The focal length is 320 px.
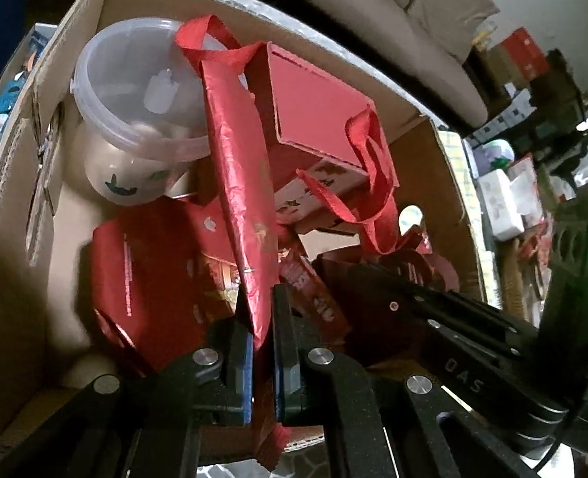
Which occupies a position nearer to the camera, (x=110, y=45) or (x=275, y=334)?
(x=275, y=334)

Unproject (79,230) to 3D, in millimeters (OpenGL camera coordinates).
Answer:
(-160, 4, -200)

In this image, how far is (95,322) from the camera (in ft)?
0.62

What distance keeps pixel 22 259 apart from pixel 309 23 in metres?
1.13

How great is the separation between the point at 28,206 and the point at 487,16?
2.14 m

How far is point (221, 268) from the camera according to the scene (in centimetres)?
21.9

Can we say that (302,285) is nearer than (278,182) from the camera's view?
No

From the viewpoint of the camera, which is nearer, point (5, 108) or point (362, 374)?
point (362, 374)

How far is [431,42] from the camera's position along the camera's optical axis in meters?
1.28

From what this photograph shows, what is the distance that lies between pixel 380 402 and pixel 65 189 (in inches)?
9.83

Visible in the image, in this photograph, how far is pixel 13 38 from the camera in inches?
17.71

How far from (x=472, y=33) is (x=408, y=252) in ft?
6.24

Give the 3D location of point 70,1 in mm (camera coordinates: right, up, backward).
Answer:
(-744, 801, -649)

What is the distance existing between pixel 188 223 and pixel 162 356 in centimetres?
10.5

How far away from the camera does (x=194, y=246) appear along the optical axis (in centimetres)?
21.4

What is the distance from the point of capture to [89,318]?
188mm

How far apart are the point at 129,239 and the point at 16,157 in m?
0.10

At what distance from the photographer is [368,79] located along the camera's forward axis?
0.26m

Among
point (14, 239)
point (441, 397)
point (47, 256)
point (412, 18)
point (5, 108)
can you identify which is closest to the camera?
point (441, 397)

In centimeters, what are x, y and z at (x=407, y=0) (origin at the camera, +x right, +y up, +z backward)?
(63.1, 120.4, -123.8)

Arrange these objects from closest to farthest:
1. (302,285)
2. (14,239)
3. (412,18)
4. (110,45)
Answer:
1. (14,239)
2. (110,45)
3. (302,285)
4. (412,18)

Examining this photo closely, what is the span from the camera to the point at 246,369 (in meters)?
0.08

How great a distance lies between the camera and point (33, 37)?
1.448 ft
